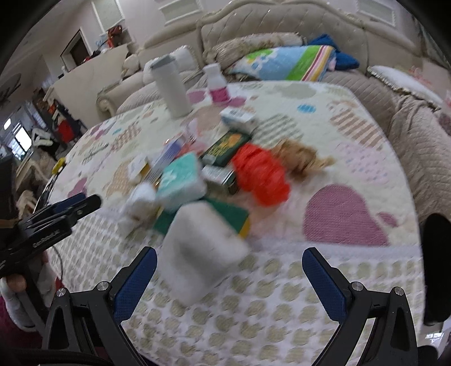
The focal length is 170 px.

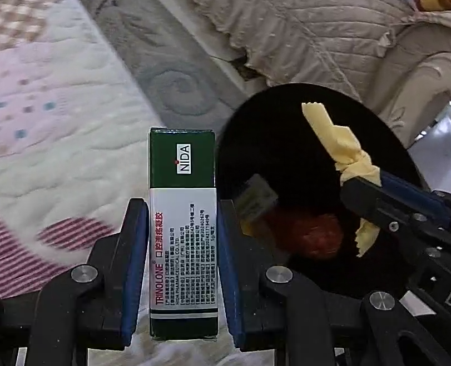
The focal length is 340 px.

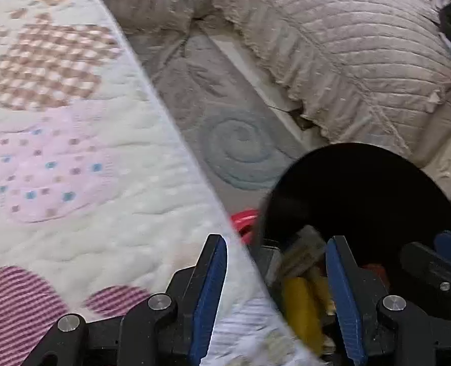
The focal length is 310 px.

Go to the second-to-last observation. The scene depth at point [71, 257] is 0.160 meters.
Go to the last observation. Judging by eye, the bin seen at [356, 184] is 0.289 meters from the camera.
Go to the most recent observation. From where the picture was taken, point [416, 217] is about 0.268 meters away.
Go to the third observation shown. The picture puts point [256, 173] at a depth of 0.786 meters.
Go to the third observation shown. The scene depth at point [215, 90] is 0.898 meters.
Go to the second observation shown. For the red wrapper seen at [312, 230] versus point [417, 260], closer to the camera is point [417, 260].
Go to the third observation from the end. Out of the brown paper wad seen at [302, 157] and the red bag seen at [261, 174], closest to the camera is the red bag.
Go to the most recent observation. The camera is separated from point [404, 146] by 0.570 meters.
